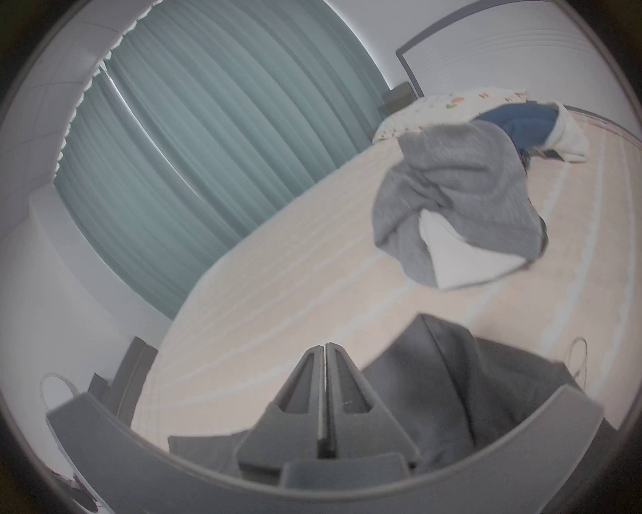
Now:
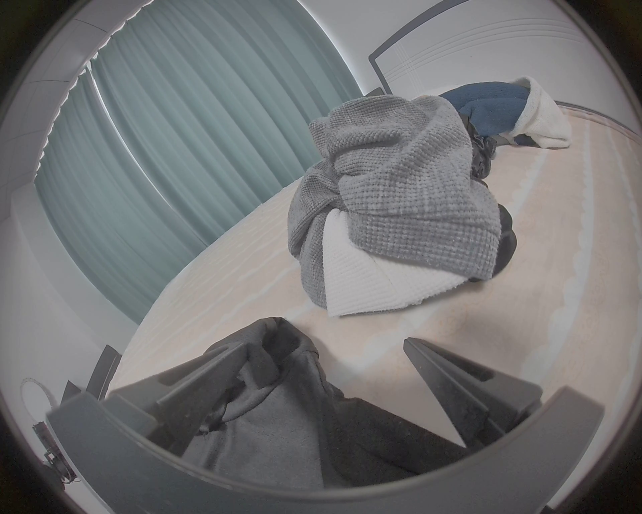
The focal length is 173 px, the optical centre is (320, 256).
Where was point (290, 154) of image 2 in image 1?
[319, 146]
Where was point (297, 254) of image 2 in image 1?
[382, 244]
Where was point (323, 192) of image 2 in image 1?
[415, 195]
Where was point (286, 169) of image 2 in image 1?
[314, 159]
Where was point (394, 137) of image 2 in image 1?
[484, 167]
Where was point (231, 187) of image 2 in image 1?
[261, 181]
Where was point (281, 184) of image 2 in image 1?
[310, 174]
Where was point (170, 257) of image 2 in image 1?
[201, 250]
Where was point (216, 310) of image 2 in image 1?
[296, 297]
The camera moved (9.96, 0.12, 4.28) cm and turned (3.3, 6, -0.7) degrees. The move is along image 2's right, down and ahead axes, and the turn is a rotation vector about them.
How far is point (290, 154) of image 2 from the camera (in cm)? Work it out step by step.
In image 1: (319, 146)
Lens distortion: too large to triangulate
Depth ≈ 116.2 cm
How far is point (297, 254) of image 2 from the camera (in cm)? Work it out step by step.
In image 1: (382, 244)
Lens distortion: small
Corrected for the turn = (382, 244) rotated by (-3.3, -6, 0.7) degrees = (362, 255)
Parallax in x = 362 - 297 = 65 px
Pixels from centre = 362 - 320 = 42 px
Depth = (focal length · move right - pixels from centre · move ahead) / parallax = (173 · 9.96 - 42 · 4.28) / 65 = (1723.08 - 179.76) / 65 = 1543.32 / 65 = 23.7 cm
